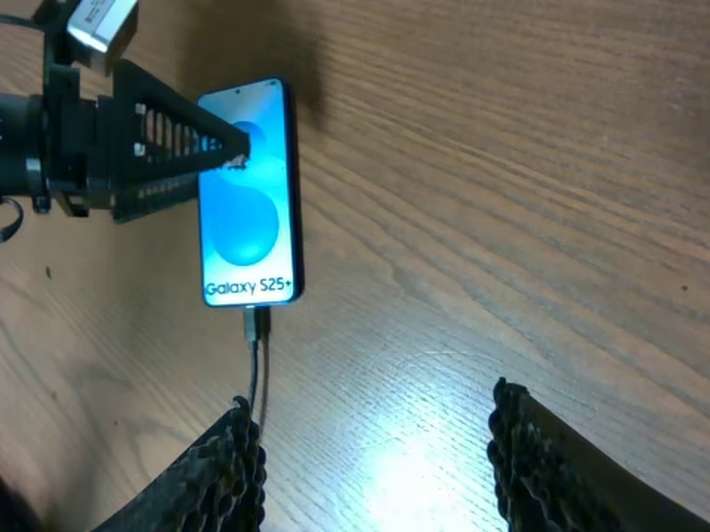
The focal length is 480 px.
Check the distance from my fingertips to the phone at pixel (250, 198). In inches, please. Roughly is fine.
10

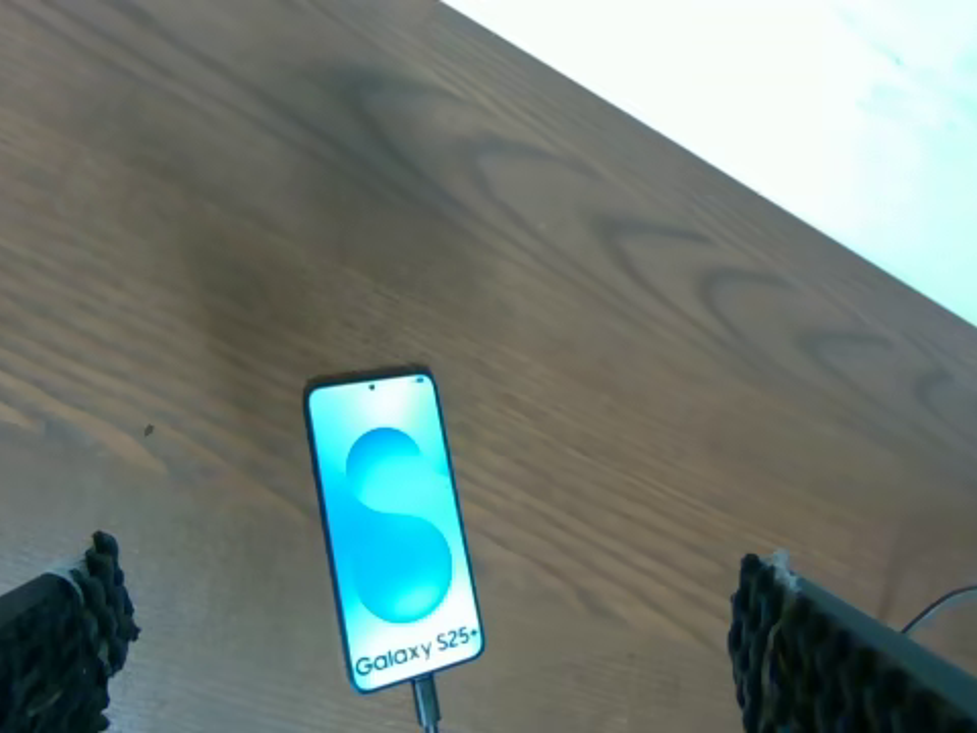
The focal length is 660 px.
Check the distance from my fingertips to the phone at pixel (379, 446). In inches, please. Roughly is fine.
10

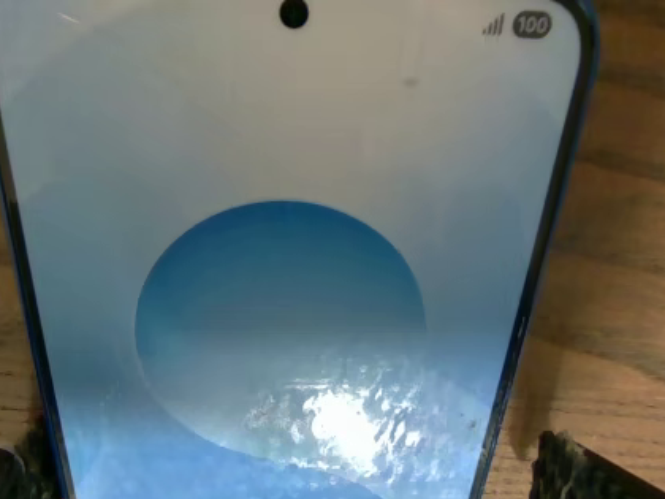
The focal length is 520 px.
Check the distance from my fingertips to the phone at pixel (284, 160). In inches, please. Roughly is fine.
2

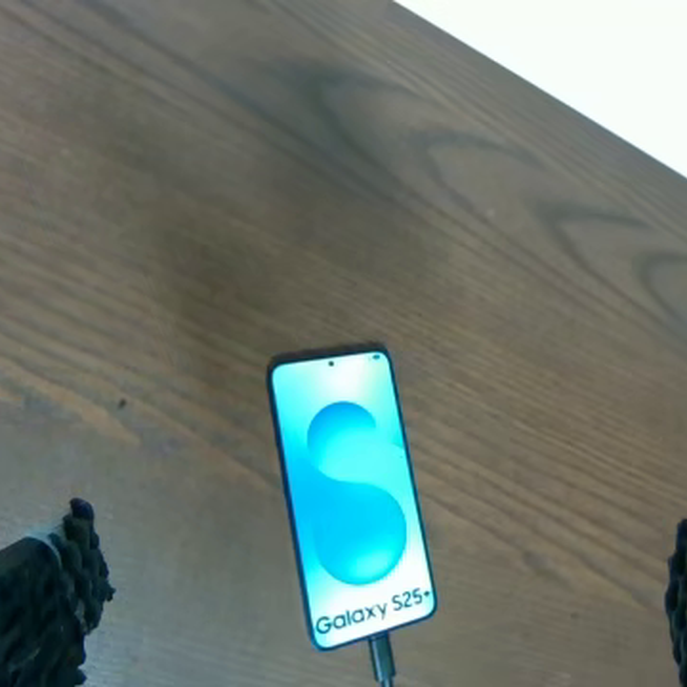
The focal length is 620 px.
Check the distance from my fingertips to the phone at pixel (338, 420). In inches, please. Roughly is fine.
10

